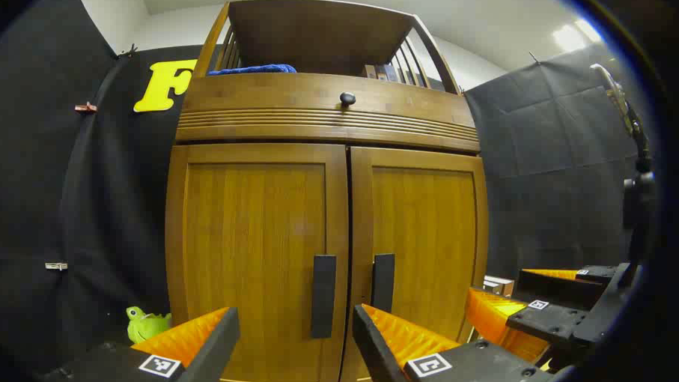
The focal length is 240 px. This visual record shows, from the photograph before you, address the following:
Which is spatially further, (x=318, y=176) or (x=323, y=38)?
(x=323, y=38)

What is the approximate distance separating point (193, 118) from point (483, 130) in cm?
127.1

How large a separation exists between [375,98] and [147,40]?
1268 mm

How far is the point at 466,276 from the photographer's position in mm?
381

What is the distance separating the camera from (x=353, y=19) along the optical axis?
57.0 cm

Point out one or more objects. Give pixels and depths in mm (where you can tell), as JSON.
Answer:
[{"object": "round black knob", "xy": [347, 98], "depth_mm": 367}, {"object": "blue cloth", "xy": [254, 69]}, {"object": "green toy", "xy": [146, 324], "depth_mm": 315}, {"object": "wooden double-door shoe cabinet", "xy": [326, 224], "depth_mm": 345}]

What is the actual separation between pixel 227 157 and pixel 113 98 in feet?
2.917

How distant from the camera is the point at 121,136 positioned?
23.71 inches

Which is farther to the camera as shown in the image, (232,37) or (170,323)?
(232,37)

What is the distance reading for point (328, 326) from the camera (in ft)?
0.938

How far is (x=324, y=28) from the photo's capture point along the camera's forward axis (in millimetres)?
611

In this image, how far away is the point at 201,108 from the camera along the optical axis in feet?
1.078

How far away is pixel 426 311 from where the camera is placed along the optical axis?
0.357m

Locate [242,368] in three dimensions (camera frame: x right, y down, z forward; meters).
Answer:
(-0.145, 0.349, 0.278)

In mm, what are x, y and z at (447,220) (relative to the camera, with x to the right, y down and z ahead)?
(189, 56, 384)

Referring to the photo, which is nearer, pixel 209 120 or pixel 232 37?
pixel 209 120

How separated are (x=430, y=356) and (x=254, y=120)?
1.249 ft

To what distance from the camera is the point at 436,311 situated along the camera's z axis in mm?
362
